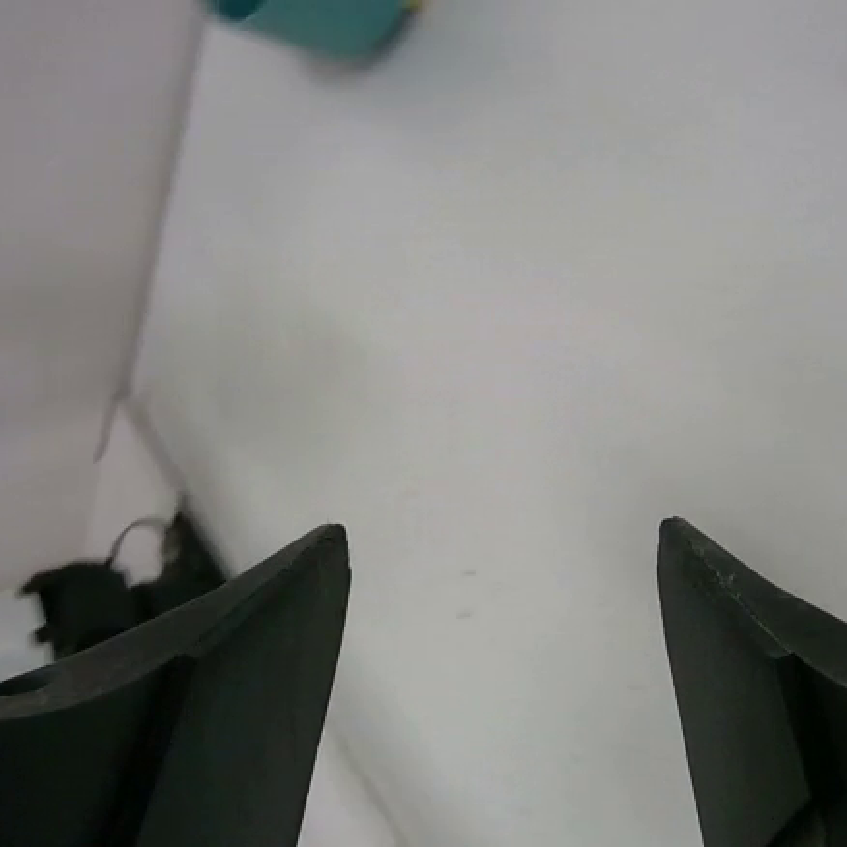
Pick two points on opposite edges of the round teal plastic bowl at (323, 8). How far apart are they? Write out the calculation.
Real span ≈ 12.3 cm
Edges: (217, 17), (410, 17)
Apparent span = 410 - 217 = 193 px
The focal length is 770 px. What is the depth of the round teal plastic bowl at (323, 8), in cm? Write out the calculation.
Distance = focal length · real span / apparent span = 770 · 12.3 / 193 = 49.1 cm
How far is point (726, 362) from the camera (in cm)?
34.0
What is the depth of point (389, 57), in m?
0.48
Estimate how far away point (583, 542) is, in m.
0.40
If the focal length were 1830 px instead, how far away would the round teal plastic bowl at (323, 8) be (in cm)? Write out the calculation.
Distance = focal length · real span / apparent span = 1830 · 12.3 / 193 = 116.6 cm
